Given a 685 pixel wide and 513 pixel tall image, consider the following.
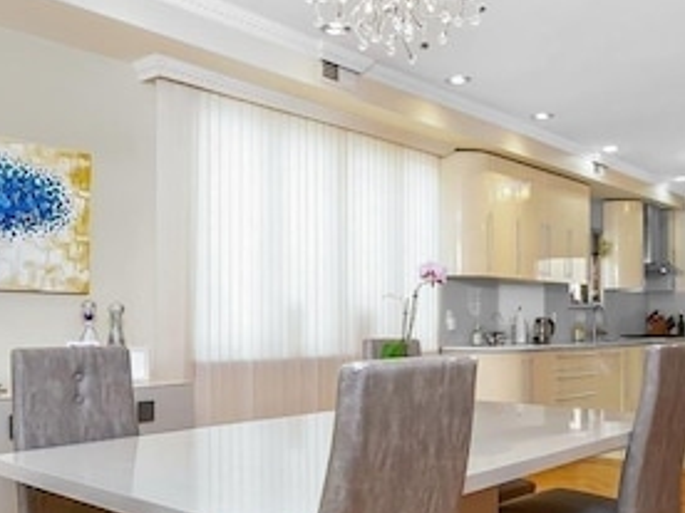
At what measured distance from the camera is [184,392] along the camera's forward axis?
3584mm

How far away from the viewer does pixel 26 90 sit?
3.59m

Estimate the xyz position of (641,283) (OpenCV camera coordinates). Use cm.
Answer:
(321, 31, 814)

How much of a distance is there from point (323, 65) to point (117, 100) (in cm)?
113

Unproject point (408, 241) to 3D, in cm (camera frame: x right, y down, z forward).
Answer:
(48, -9, 552)

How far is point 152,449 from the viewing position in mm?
1977

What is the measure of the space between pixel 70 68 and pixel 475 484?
3.03 meters

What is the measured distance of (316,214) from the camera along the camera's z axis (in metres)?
4.78

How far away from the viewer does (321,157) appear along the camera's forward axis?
4837 mm

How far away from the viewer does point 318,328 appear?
15.6ft

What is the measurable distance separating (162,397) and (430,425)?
2.40 metres

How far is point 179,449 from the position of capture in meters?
1.99

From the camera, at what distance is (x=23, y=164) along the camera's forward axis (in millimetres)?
3518

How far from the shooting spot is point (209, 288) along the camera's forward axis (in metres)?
4.14

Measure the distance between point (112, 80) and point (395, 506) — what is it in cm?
321

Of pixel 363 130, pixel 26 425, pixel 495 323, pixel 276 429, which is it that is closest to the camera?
pixel 26 425

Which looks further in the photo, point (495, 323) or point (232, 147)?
point (495, 323)

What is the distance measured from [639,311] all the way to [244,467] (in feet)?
26.8

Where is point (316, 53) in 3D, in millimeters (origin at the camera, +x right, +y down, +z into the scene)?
(-142, -1095, 4257)

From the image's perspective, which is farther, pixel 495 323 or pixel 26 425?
pixel 495 323

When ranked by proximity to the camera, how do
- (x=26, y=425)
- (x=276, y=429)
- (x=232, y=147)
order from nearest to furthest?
(x=26, y=425)
(x=276, y=429)
(x=232, y=147)

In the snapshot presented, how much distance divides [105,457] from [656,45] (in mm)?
3838
